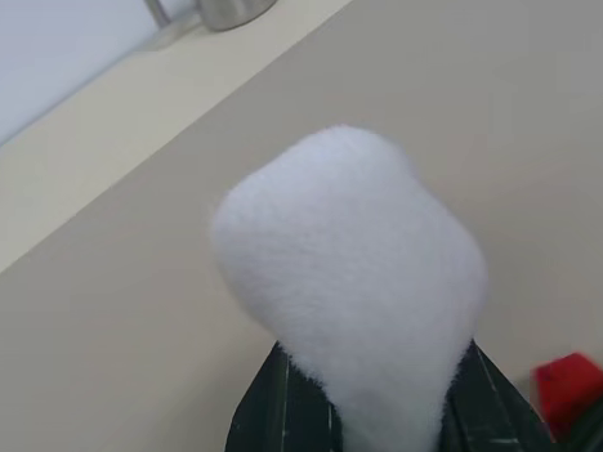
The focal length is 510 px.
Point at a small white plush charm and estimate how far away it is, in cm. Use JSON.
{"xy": [339, 251], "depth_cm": 6.5}
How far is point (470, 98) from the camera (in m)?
0.26
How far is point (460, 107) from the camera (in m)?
0.26
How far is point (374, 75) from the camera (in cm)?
30.5
